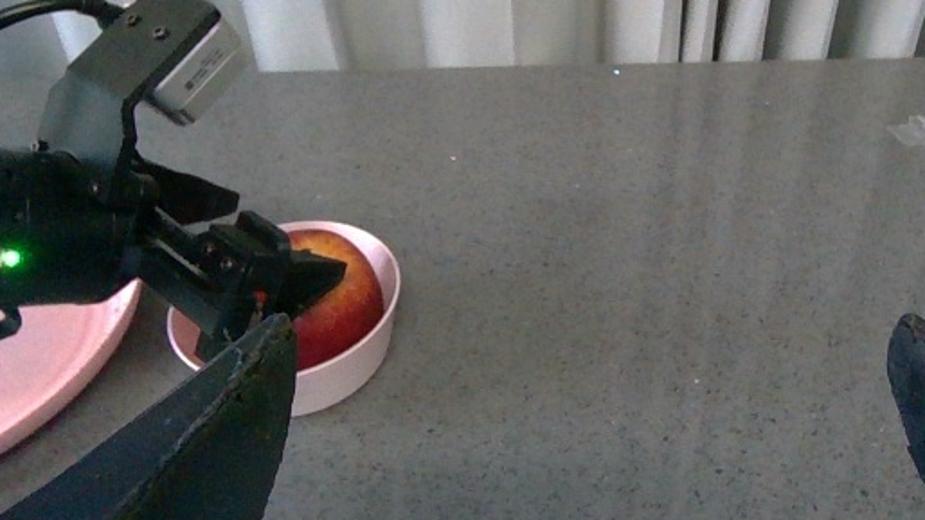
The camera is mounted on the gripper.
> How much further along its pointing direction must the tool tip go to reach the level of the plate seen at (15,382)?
196 millimeters
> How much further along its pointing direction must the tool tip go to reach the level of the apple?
205 millimeters
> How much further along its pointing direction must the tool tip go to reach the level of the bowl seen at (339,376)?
181 millimeters
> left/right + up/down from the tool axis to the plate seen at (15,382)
Left: 285 millimeters, down: 217 millimeters
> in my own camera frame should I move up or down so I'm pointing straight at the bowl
Down
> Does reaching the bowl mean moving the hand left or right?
Left
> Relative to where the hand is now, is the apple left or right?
Left
